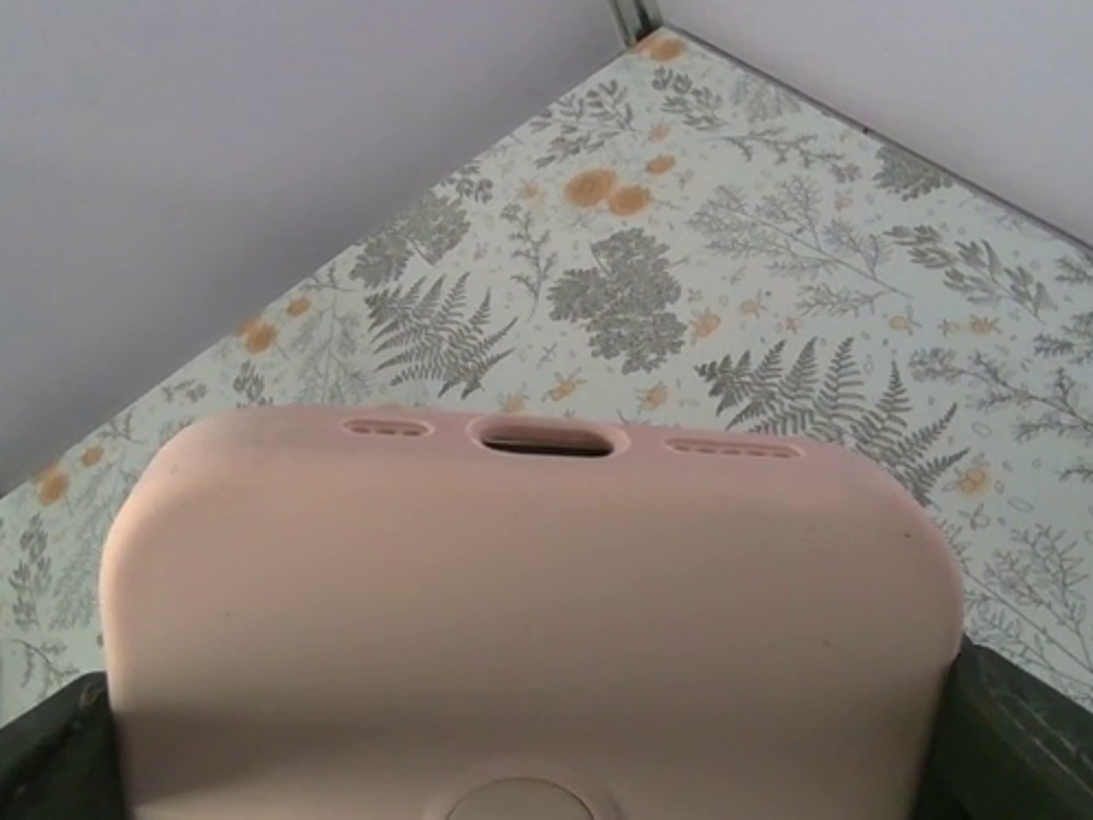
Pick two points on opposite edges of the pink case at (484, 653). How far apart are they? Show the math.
Physical size ≈ 7.3 cm
Endpoints: (108, 653), (953, 653)
Apparent size = 953 - 108 = 845 px
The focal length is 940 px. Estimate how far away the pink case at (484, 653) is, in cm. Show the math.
Distance = focal length · physical size / apparent size = 940 · 7.3 / 845 = 8.1 cm
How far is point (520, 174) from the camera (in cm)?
75.0
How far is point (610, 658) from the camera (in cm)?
7.9
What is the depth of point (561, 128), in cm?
76.7
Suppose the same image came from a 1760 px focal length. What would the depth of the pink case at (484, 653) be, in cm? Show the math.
Distance = focal length · physical size / apparent size = 1760 · 7.3 / 845 = 15.2 cm
